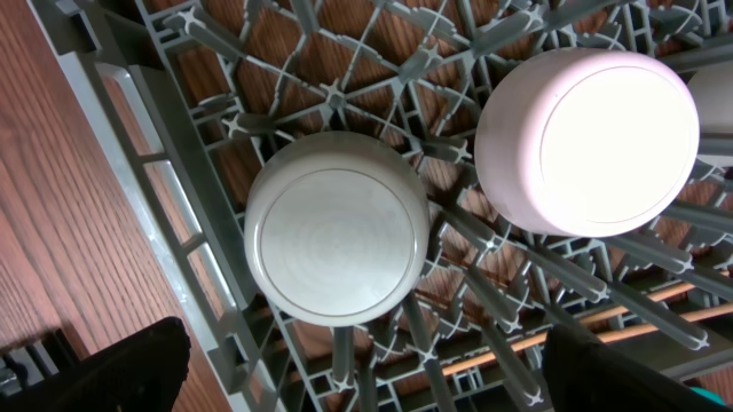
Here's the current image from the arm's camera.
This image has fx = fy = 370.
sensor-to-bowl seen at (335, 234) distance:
0.194 m
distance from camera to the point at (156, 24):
0.242 m
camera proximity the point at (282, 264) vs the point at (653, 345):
The point at (282, 264)
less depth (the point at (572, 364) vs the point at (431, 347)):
The point at (572, 364)
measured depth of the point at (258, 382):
0.237 m
